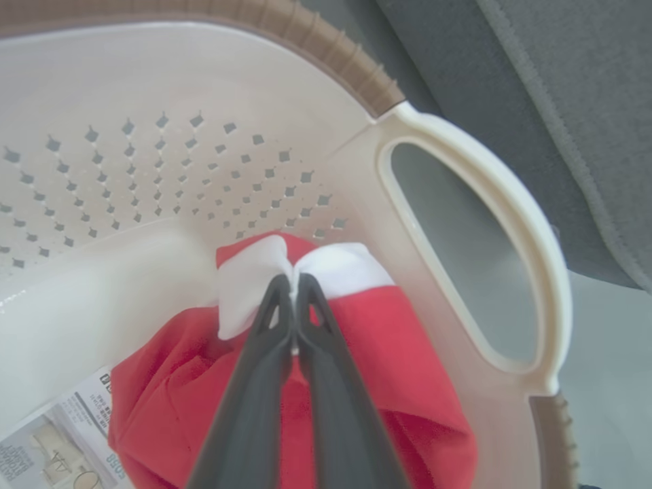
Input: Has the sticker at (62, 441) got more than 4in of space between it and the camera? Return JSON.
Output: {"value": true}
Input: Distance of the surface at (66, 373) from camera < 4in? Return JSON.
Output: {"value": false}
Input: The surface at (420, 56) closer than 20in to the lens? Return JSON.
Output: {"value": true}
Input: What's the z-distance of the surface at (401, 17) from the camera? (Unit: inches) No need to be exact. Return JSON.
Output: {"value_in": 9}
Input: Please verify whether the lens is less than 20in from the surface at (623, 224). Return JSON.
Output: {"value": true}
